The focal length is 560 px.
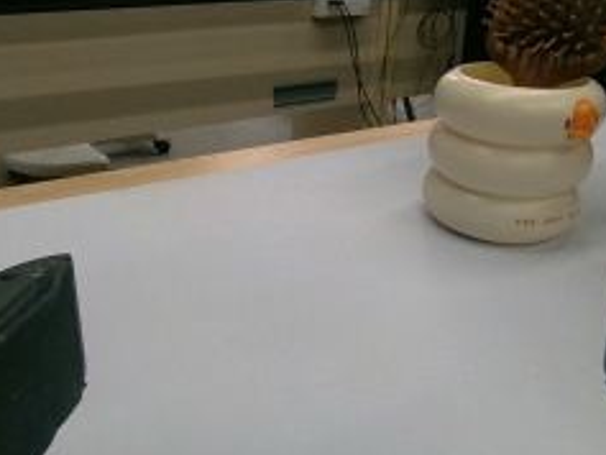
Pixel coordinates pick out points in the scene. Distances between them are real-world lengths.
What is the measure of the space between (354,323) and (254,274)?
0.070 metres

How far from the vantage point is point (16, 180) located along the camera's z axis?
1826 mm

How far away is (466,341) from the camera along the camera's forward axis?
0.271 meters

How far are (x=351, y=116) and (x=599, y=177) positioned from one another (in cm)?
133.4

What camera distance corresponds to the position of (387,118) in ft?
5.926

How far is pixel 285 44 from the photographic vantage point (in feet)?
5.070

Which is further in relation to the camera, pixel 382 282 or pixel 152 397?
pixel 382 282

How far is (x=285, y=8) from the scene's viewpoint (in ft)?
4.898

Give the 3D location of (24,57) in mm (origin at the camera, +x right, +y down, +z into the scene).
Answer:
(-640, -390, 1248)

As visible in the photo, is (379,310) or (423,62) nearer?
(379,310)

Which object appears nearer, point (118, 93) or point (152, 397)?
point (152, 397)

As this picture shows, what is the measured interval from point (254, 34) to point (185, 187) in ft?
3.828

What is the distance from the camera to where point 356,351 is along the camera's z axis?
262mm

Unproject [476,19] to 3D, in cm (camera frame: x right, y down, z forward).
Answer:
(45.0, -54.1, 146.3)

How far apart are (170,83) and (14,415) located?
147.4 cm

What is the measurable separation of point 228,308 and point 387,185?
0.200m

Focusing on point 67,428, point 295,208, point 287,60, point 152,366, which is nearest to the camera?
point 67,428

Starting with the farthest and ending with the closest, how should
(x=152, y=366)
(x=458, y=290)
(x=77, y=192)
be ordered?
1. (x=77, y=192)
2. (x=458, y=290)
3. (x=152, y=366)

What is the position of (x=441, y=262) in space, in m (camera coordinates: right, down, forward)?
(0.083, 0.021, 0.339)

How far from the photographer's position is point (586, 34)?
33.2cm

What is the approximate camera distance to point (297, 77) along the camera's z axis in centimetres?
161.3

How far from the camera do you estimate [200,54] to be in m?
1.452

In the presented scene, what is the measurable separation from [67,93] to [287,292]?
1.233m
